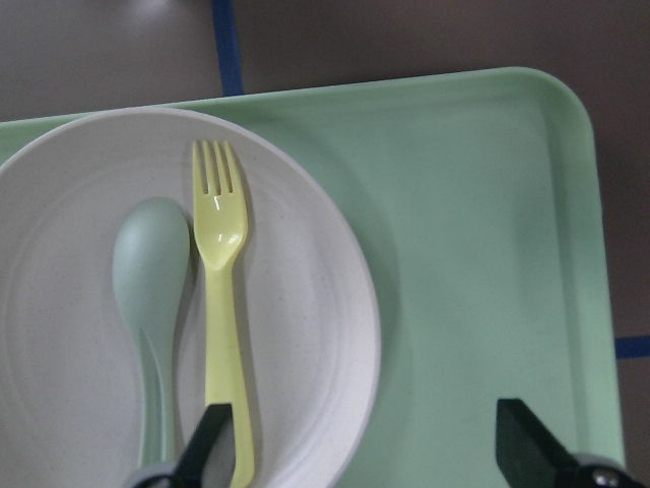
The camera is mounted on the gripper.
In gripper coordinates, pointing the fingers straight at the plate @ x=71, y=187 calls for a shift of 132 mm to the left and 78 mm up.
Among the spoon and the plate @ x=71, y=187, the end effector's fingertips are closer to the spoon.
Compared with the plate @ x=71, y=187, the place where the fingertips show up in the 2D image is lower.
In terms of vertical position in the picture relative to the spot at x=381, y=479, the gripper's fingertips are further up.
